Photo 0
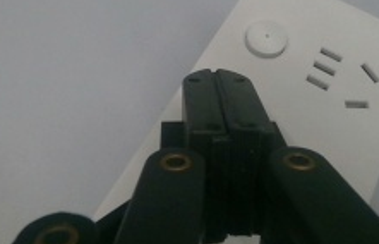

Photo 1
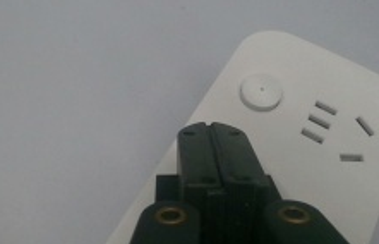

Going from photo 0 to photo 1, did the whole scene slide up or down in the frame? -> down
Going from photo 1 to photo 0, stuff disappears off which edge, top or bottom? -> top
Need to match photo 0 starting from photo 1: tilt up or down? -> down
